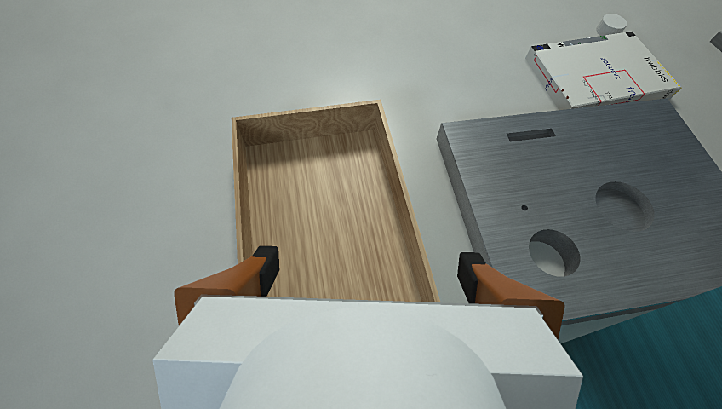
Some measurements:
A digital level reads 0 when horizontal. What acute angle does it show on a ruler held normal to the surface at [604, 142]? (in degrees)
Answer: approx. 90°
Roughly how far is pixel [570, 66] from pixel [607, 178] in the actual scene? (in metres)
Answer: approx. 0.111 m
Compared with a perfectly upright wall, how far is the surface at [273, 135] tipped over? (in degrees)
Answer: approx. 0°
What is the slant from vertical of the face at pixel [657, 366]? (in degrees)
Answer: approx. 0°
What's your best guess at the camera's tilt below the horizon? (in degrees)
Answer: approx. 61°
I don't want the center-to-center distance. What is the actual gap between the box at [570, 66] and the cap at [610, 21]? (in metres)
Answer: approx. 0.007 m
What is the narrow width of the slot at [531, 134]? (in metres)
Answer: approx. 0.007 m
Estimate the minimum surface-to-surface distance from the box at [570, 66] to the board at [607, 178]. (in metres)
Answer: approx. 0.005 m
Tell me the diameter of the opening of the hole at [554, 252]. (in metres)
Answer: approx. 0.030 m
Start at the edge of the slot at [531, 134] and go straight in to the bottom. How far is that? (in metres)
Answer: approx. 0.005 m
